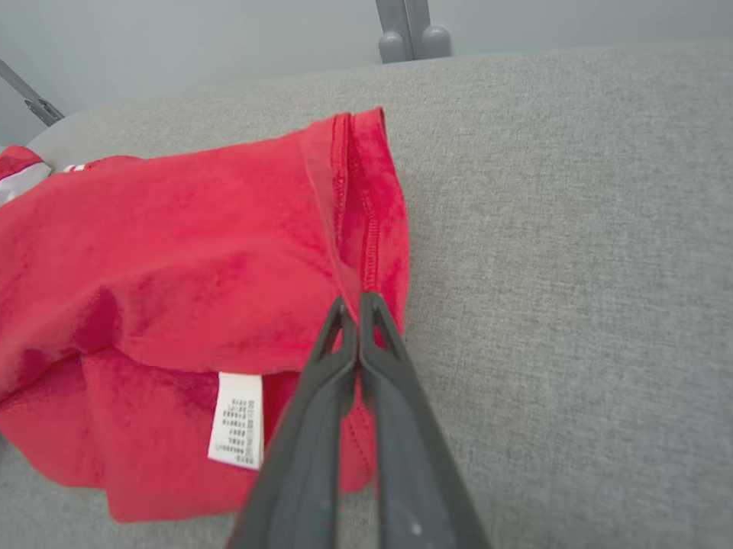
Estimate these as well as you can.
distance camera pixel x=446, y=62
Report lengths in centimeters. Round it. ~28 cm
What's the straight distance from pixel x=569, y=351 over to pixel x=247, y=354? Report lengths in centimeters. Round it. ~12 cm
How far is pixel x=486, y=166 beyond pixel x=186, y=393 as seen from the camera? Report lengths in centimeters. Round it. ~5 cm
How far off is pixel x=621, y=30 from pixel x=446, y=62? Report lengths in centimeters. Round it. ~34 cm
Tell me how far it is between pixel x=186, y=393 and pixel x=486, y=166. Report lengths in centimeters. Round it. ~18 cm
